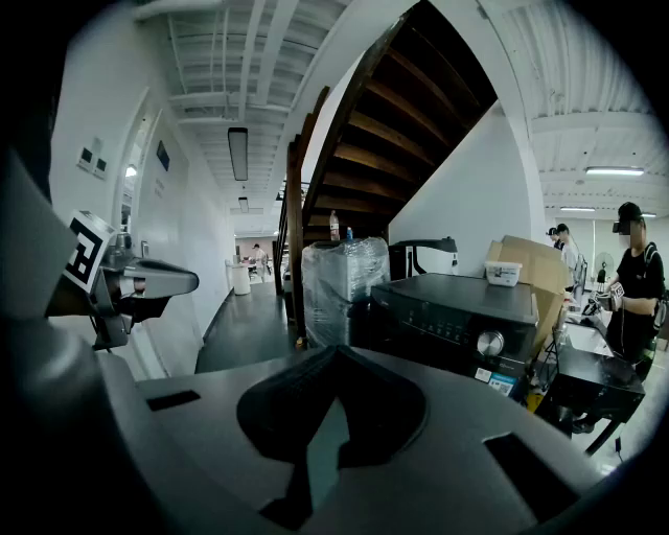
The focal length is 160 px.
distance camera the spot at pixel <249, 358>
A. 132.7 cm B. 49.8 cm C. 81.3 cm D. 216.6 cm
A
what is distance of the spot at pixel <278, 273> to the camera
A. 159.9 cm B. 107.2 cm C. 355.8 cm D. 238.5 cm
C
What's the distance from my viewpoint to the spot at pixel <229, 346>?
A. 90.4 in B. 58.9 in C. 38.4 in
B
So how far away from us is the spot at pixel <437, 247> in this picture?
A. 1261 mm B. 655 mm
A
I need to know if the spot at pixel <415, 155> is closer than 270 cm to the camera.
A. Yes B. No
A
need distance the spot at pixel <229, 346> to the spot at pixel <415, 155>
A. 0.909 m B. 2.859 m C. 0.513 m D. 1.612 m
B
